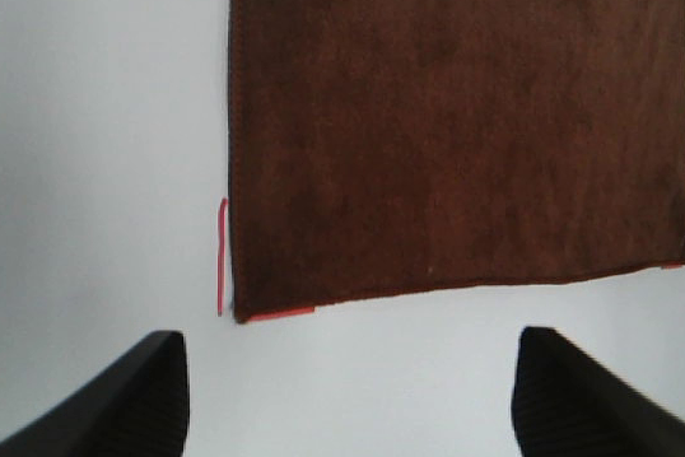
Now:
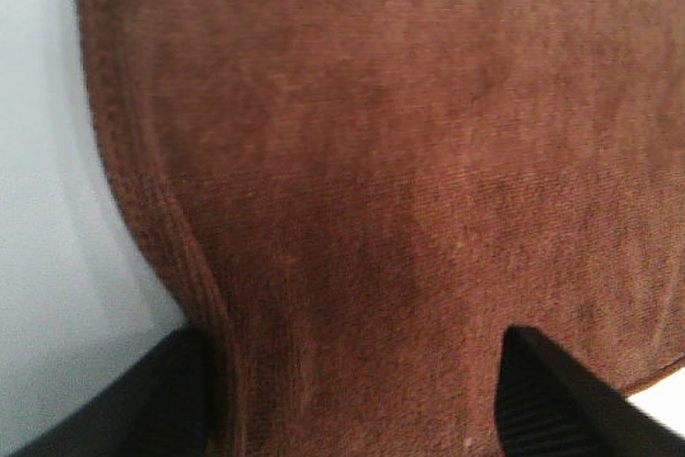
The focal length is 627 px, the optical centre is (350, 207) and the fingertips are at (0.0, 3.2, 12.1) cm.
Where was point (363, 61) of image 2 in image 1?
[369, 23]
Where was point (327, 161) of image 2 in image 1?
[349, 73]
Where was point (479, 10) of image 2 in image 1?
[437, 8]
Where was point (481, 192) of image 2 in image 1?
[440, 115]
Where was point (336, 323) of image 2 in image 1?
[350, 167]
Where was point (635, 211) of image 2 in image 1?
[547, 157]
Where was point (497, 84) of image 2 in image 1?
[449, 53]
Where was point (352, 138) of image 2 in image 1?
[362, 64]
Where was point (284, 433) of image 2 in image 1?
[319, 217]
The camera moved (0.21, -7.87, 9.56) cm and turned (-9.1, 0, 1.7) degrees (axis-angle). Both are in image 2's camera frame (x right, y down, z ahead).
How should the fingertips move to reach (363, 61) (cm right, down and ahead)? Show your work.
Match in image 1: (369, 23)
Lens distortion: small
Corrected for the turn = (369, 23) rotated by (9.1, 0, -1.7) degrees = (363, -92)
Parallax in y = -92 - 61 = -153 px
Pixels from centre = -92 - 207 = -299 px
Depth = (focal length * move down - pixels from centre * move ahead) / parallax = (627 * (-7.87) - (-299) * 9.56) / (-153) = (-4934.49 - (-2858.44)) / (-153) = -2076.05 / (-153) = 13.6 cm
Right of the camera = (x - centre x) * depth / focal length = (363 - 350) * 13.6 / 627 = 0.3 cm
Down from the camera = (y - centre y) * depth / focal length = (61 - 207) * 13.6 / 627 = -3.2 cm
Offset = (right, down, depth) - fingertips = (0.3, -3.2, 13.6) - (0.0, 3.2, 12.1) = (0.3, -6.4, 1.5) cm
Would the fingertips close on that exact spot? no
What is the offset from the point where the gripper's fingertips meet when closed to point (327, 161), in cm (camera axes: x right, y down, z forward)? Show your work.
Match in image 1: (349, 73)
Lens distortion: small
Corrected for the turn = (349, 73) rotated by (9.1, 0, -1.7) degrees = (343, -36)
Parallax in y = -36 - 161 = -197 px
Pixels from centre = -36 - 207 = -243 px
Depth = (focal length * move down - pixels from centre * move ahead) / parallax = (627 * (-7.87) - (-243) * 9.56) / (-197) = (-4934.49 - (-2323.08)) / (-197) = -2611.41 / (-197) = 13.3 cm
Right of the camera = (x - centre x) * depth / focal length = (327 - 350) * 13.3 / 627 = -0.5 cm
Down from the camera = (y - centre y) * depth / focal length = (161 - 207) * 13.3 / 627 = -1.0 cm
Offset = (right, down, depth) - fingertips = (-0.5, -1.0, 13.3) - (0.0, 3.2, 12.1) = (-0.5, -4.2, 1.2) cm
Would the fingertips close on that exact spot? no
